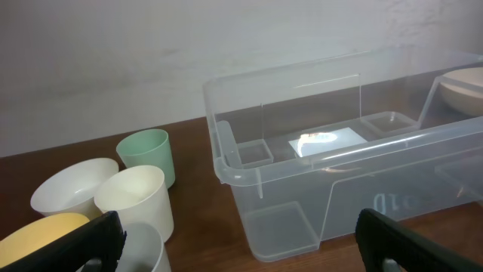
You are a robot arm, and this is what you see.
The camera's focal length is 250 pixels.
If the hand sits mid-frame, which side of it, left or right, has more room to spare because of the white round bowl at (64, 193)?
right
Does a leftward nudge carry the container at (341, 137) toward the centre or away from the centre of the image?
toward the centre
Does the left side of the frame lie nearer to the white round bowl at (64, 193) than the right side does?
yes
